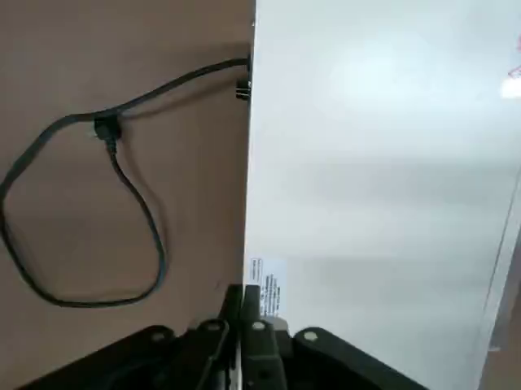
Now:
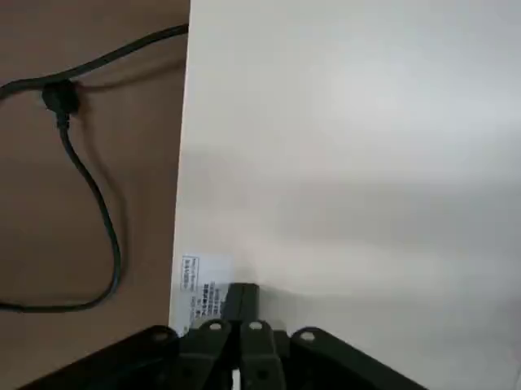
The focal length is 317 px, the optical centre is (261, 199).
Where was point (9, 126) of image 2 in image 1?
[63, 153]
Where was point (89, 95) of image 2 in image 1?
[129, 122]
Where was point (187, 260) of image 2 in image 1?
[254, 260]
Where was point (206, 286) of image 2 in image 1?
[267, 277]
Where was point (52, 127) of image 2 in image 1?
[101, 151]
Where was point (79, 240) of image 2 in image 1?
[127, 243]
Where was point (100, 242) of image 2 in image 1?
[145, 244]
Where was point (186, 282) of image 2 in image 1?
[252, 272]
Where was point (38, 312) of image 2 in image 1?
[96, 306]
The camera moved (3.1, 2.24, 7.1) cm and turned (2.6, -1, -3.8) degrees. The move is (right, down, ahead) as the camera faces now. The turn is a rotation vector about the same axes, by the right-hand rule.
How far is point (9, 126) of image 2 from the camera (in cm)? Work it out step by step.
Match in image 1: (63, 153)
Lens distortion: small
Corrected for the turn = (63, 153) rotated by (-2.6, 1, 3.8) degrees = (75, 155)
Disparity in x = 75 - 9 = 66 px
Pixels from centre = 75 - 261 = -186 px
Depth = (focal length * move right - pixels from centre * move ahead) / disparity = (317 * 3.1 - (-186) * 7.1) / 66 = (982.7 - (-1320.6)) / 66 = 2303.3 / 66 = 34.9 cm
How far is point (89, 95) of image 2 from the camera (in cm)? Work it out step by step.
Match in image 1: (129, 122)
Lens distortion: small
Corrected for the turn = (129, 122) rotated by (-2.6, 1, 3.8) degrees = (142, 129)
Disparity in x = 142 - 89 = 53 px
Pixels from centre = 142 - 261 = -119 px
Depth = (focal length * move right - pixels from centre * move ahead) / disparity = (317 * 3.1 - (-119) * 7.1) / 53 = (982.7 - (-844.9)) / 53 = 1827.6 / 53 = 34.5 cm
